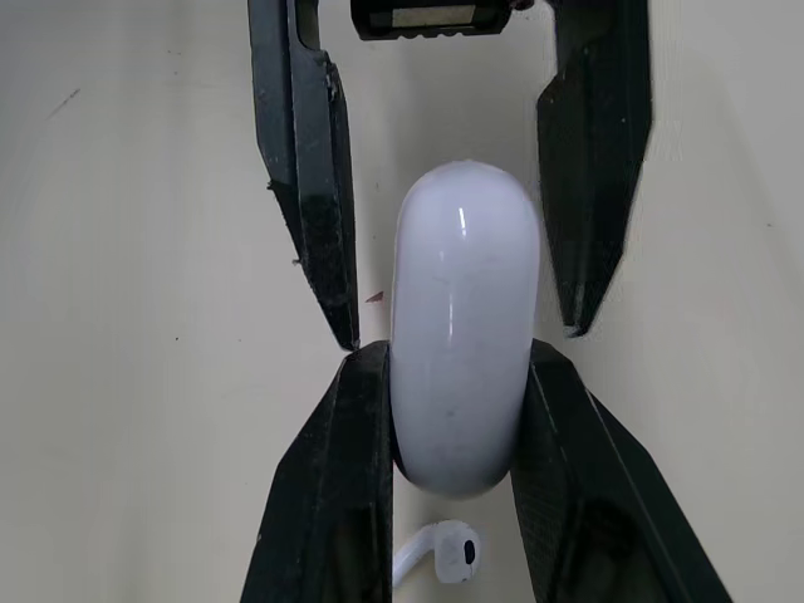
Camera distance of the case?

Around 68 mm.

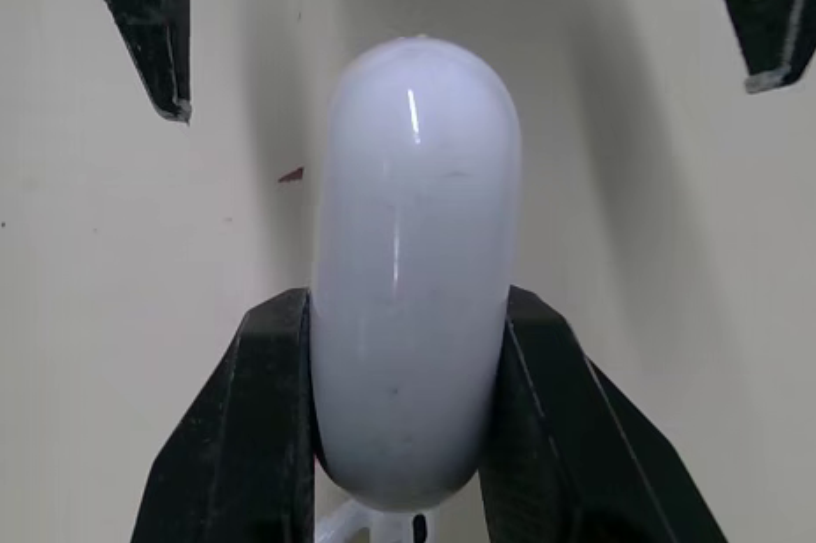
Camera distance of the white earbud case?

Around 67 mm.

